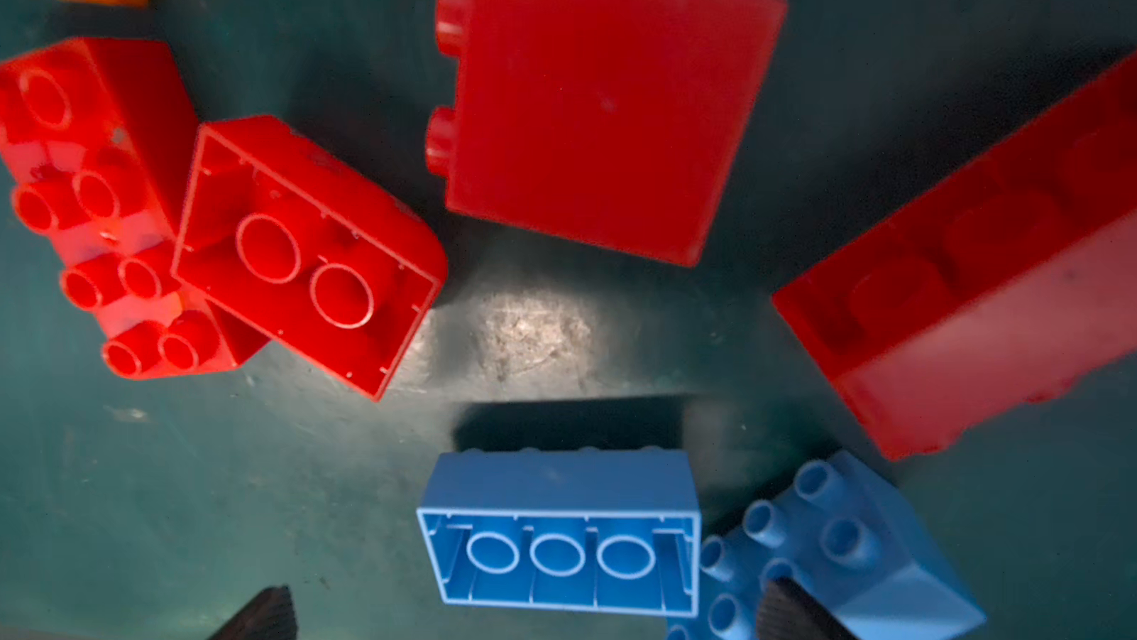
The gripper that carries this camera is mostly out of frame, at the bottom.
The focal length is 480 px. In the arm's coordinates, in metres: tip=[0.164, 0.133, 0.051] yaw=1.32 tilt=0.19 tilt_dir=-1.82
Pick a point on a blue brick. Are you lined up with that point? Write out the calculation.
Blue brick: pixel (574, 528)
Going straight down, the gripper lands at: (516, 534)
Gap right in the image ≈ 0.014 m
Gap up in the image ≈ 0.003 m
Image right, in the arm's axes = (cos(yaw), sin(yaw)) = (cos(1.32), sin(1.32)) = (0.248, 0.969)
Image up, in the arm's axes = (-sin(yaw), cos(yaw)) = (-0.969, 0.248)
Move = gap right × image right + gap up × image up = 0.014 × (0.248, 0.969) + 0.003 × (-0.969, 0.248) = (0.001, 0.014) m
New position = tip + move = (0.164, 0.133) + (0.001, 0.014) = (0.165, 0.147) m
Length of the move = √(0.001² + 0.014²) = 0.014 m
Lined up (within 0.02 m)? 0.014 < 0.02, so yes
